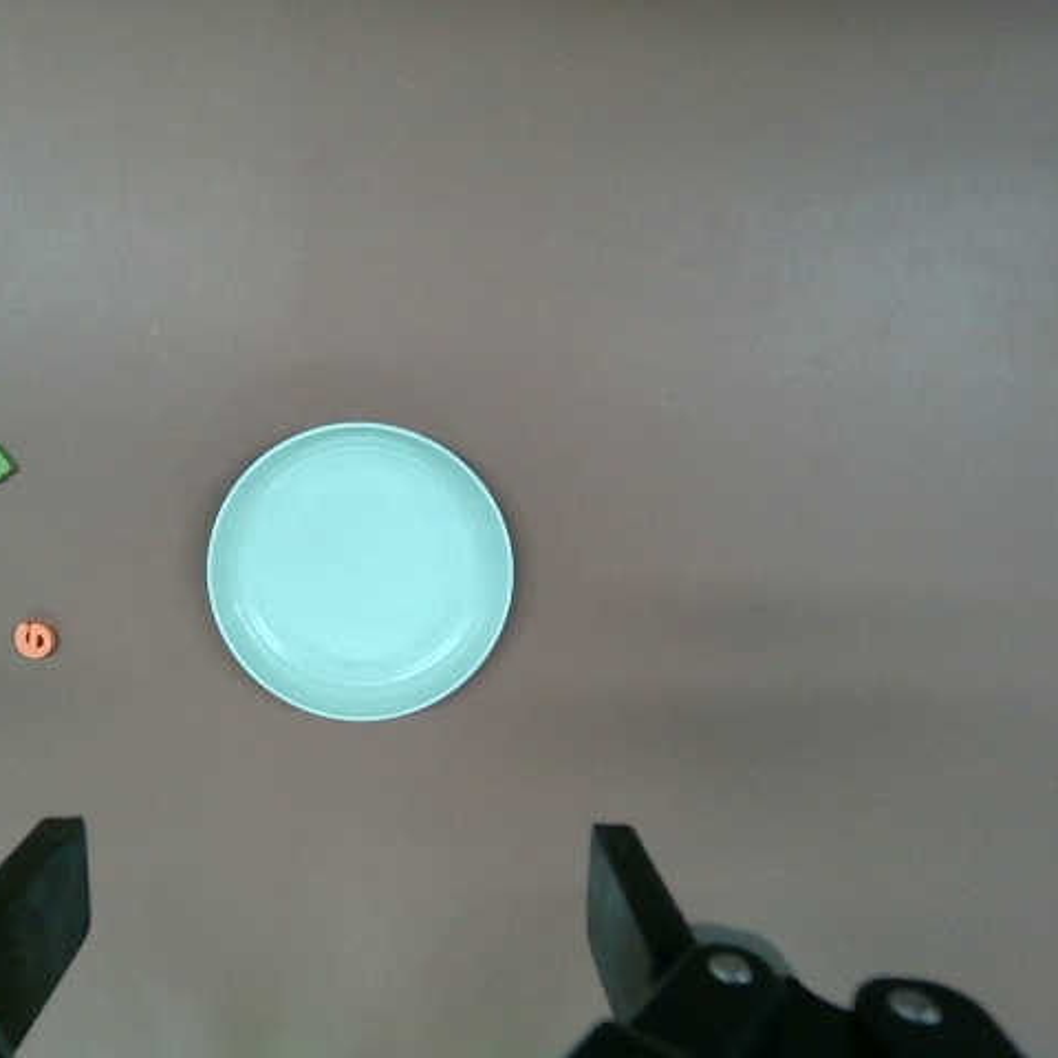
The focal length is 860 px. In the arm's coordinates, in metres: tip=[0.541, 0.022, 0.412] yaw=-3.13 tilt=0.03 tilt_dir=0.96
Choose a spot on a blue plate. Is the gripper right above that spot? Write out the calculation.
Blue plate: at (360, 563)
Spot straight below the gripper: (392, 533)
Offset right in the picture ~ -0.021 m
Offset up in the picture ~ -0.020 m
Picture right, in the arm's axes = (cos(yaw), sin(yaw)) = (cos(-3.13), sin(-3.13)) = (-1.000, -0.012)
Picture up, in the arm's axes = (-sin(yaw), cos(yaw)) = (0.012, -1.000)
Move = offset right * picture right + offset up * picture up = -0.021 * (-1.000, -0.012) + (-0.020) * (0.012, -1.000) = (0.021, 0.020) m
New position = tip + move = (0.541, 0.022) + (0.021, 0.020) = (0.562, 0.042) m
Length of the move = sqrt(0.021**2 + 0.020**2) = 0.029 m
Lined up (within 0.02 m)? 0.029 >= 0.02, so no
